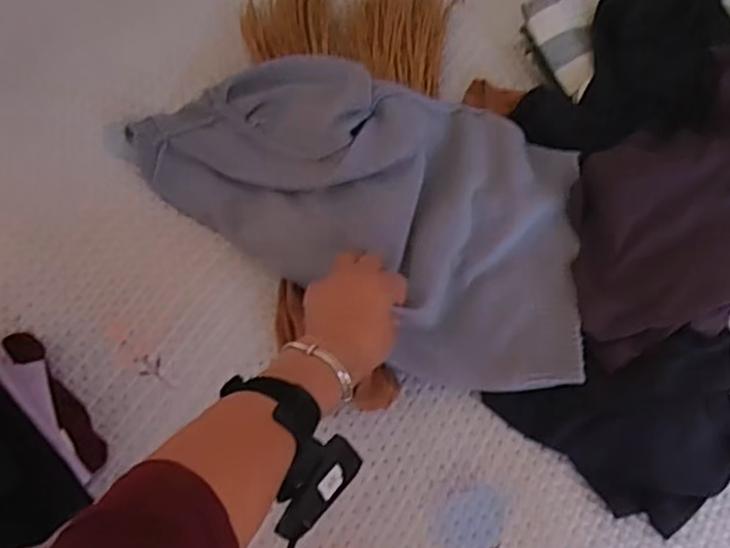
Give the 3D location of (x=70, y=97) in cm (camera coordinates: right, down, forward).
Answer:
(-35.1, -21.1, 79.2)

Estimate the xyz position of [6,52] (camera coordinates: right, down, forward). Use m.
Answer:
(-0.451, -0.280, 0.842)

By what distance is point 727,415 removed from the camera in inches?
21.45

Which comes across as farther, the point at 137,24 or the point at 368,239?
the point at 137,24

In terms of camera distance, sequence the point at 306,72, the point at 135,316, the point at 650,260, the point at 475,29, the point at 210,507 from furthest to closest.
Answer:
the point at 475,29
the point at 306,72
the point at 135,316
the point at 650,260
the point at 210,507

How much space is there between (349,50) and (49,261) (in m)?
0.41

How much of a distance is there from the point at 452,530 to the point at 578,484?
0.12 metres

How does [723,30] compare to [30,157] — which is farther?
[30,157]

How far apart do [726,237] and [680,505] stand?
0.24m

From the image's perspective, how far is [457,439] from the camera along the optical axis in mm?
565

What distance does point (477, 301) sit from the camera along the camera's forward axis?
605mm

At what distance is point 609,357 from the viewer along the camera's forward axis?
545mm

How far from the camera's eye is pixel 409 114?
2.170ft

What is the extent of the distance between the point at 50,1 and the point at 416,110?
557mm

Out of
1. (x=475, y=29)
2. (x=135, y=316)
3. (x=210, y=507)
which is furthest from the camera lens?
(x=475, y=29)

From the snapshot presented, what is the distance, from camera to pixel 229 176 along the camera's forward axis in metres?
0.69

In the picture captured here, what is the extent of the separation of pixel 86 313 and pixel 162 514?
0.39 m

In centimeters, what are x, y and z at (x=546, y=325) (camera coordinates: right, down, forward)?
(16.7, 4.7, 57.6)

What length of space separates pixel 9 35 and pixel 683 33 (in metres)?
0.82

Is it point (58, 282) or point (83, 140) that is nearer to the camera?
point (58, 282)

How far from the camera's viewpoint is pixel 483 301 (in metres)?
0.60

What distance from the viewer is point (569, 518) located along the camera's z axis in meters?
0.53

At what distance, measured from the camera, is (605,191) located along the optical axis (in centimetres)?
59.2
